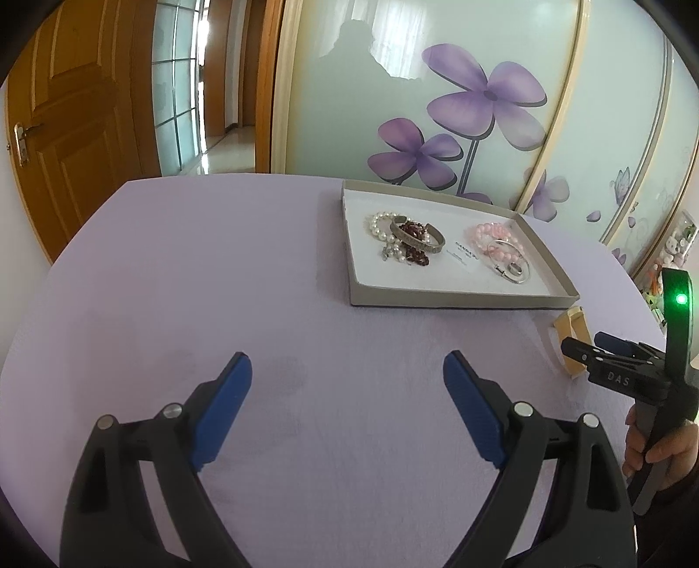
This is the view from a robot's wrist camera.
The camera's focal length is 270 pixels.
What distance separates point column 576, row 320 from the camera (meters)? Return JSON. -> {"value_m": 0.233}
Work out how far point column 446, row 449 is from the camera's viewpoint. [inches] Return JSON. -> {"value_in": 5.9}
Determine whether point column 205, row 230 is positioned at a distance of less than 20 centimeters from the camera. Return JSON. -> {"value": false}
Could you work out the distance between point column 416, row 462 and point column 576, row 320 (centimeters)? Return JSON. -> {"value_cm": 25.5}
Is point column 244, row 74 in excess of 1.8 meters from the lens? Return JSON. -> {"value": true}
